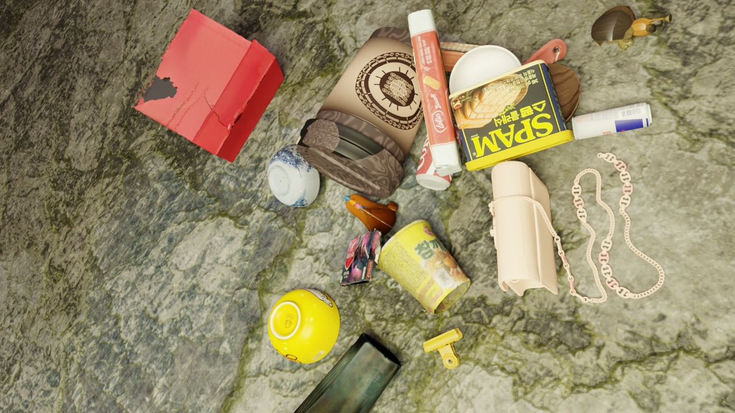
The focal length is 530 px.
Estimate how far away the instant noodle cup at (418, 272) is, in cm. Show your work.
Endpoints: (393, 235), (458, 299)
Actual size ≈ 12.8 cm
Size in pixels = √((458 - 393)² + (299 - 235)²) = 91 px
Depth = focal length · actual size / size in pixels = 530 · 12.8 / 91 = 74.5 cm
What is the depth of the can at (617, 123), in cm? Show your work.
Endpoints: (572, 128), (651, 113)
Actual size ≈ 10.8 cm
Size in pixels = √((651 - 572)² + (128 - 113)²) = 80 px
Depth = focal length · actual size / size in pixels = 530 · 10.8 / 80 = 71.5 cm
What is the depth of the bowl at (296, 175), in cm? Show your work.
Endpoints: (293, 144), (293, 206)
Actual size ≈ 10.8 cm
Size in pixels = 206 - 144 = 62 px
Depth = focal length · actual size / size in pixels = 530 · 10.8 / 62 = 92.3 cm
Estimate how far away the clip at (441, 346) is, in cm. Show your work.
Endpoints: (449, 330), (449, 369)
Actual size ≈ 5.3 cm
Size in pixels = 369 - 330 = 39 px
Depth = focal length · actual size / size in pixels = 530 · 5.3 / 39 = 72.0 cm
